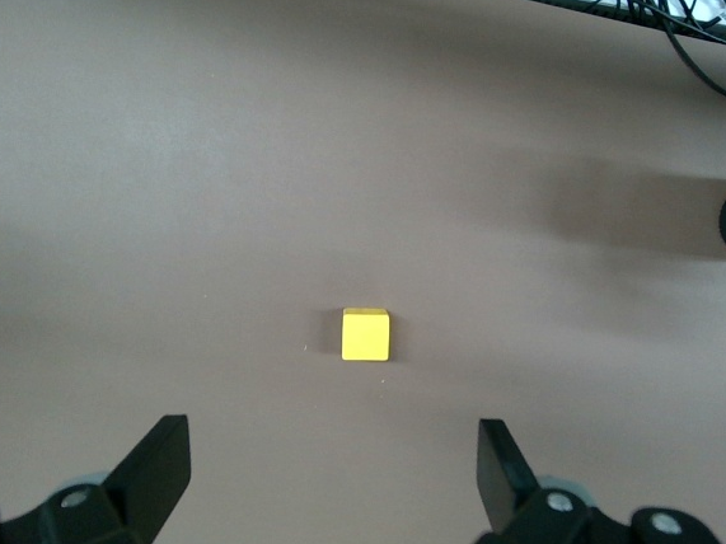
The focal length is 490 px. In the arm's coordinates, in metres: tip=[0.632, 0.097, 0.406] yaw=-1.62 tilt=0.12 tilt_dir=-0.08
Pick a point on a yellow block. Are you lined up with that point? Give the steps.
Yellow block: pixel (365, 326)
Where the gripper would land: (357, 304)
Gap right in the image: about 0.010 m
Gap up in the image: about -0.018 m
Image right, in the arm's axes = (cos(yaw), sin(yaw)) = (cos(-1.62), sin(-1.62)) = (-0.049, -0.999)
Image up, in the arm's axes = (-sin(yaw), cos(yaw)) = (0.999, -0.049)
Move = gap right * image right + gap up * image up = 0.010 * (-0.049, -0.999) + (-0.018) * (0.999, -0.049) = (-0.018, -0.009) m
New position = tip + move = (0.632, 0.097) + (-0.018, -0.009) = (0.614, 0.088) m
Distance to move = sqrt((-0.018)^2 + (-0.009)^2) = 0.02012 m
Lined up (within 0.02 m)? 0.02012 >= 0.02, so no
